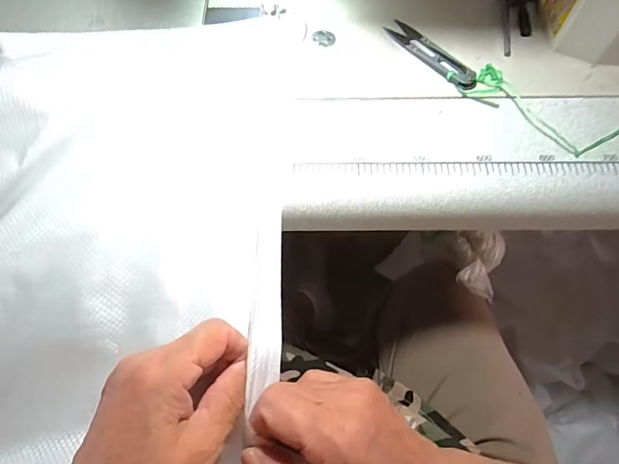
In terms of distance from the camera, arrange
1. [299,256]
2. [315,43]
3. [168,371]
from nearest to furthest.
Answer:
1. [168,371]
2. [315,43]
3. [299,256]

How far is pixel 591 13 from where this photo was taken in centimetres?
34.8

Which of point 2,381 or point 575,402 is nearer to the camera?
point 2,381

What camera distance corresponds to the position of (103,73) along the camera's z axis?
0.329 m

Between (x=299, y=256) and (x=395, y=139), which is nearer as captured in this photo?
(x=395, y=139)

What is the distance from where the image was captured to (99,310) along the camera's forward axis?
0.868 ft

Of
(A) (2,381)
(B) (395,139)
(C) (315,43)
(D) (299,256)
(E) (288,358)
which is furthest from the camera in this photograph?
(D) (299,256)

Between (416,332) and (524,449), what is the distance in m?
0.145

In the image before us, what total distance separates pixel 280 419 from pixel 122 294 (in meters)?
0.133

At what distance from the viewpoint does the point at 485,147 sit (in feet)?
1.118

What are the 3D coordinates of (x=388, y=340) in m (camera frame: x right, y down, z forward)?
(0.093, 0.128, 0.507)

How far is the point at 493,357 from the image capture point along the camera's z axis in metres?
0.427

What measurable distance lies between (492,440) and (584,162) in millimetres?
250

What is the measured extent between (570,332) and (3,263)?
0.639 metres

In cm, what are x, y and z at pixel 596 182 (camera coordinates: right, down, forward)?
(21.8, -3.8, 32.6)

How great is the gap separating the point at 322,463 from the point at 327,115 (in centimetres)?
26.4

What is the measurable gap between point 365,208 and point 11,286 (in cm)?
24.0

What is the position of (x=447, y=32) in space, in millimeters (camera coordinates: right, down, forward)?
(128, -184, 398)

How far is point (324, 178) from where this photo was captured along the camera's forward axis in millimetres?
333

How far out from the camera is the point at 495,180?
330 mm

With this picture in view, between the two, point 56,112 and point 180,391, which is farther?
point 56,112

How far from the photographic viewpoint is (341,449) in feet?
0.629

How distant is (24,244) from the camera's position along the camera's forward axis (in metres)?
0.264
